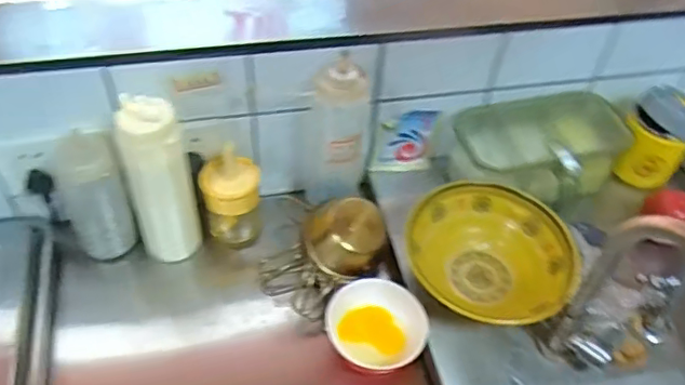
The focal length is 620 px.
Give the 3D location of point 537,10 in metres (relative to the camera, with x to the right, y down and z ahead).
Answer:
(0.256, -0.239, 0.809)

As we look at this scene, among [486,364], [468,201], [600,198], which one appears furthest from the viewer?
[600,198]

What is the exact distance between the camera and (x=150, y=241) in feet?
2.458

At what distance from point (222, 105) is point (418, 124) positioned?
255mm

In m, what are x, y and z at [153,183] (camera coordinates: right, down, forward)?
(-0.211, -0.010, 0.689)

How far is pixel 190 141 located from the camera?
739mm

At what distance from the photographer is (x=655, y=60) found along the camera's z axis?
79.2 centimetres

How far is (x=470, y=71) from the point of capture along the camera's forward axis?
76.0cm

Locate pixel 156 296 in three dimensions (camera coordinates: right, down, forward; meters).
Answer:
(-0.247, 0.138, 0.816)

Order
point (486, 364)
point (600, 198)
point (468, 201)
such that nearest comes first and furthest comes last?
point (486, 364) → point (468, 201) → point (600, 198)

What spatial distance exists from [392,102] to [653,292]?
37.0cm

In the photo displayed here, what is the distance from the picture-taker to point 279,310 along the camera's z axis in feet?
2.366

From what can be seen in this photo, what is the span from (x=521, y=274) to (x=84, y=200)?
1.639ft

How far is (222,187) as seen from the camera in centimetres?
72.3

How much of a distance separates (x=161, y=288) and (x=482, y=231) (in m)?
0.412

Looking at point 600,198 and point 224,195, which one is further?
point 600,198

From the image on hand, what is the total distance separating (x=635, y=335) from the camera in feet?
2.193

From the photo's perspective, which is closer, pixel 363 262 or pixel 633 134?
pixel 363 262

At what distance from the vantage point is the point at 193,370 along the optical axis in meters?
0.670

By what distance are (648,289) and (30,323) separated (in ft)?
2.247

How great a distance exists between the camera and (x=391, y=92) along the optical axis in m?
0.755

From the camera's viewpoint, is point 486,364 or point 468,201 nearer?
point 486,364

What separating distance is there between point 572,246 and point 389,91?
278 millimetres
